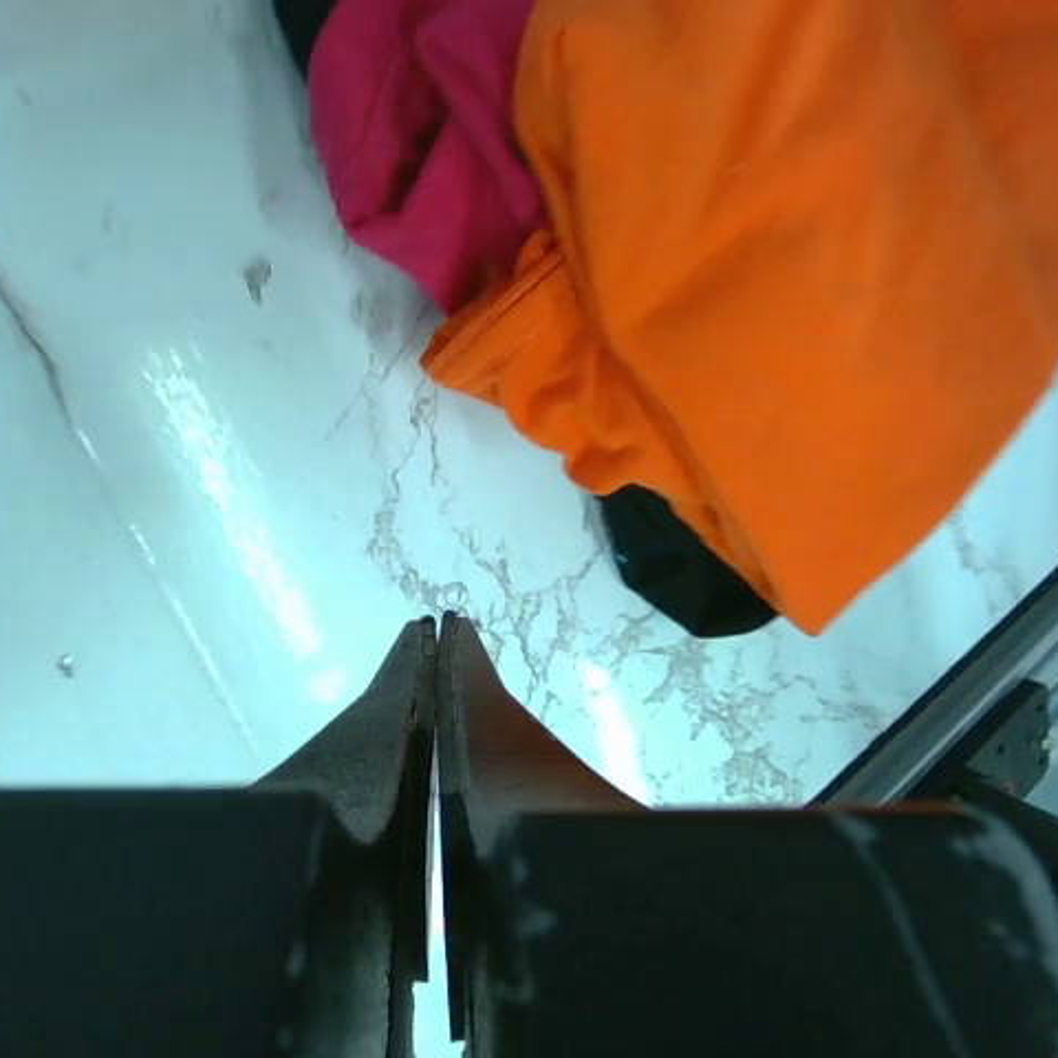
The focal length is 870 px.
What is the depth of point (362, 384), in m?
0.229
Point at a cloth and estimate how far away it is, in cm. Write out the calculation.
Pixel: (437, 192)
Edge pixels: (320, 160), (516, 147)
Size in the image = √((516 - 320)² + (160 - 147)²) = 196 px
Physical size ≈ 4.2 cm
Depth = focal length · physical size / size in the image = 870 · 4.2 / 196 = 18.6 cm
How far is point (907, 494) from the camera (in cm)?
26.1
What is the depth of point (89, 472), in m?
0.197
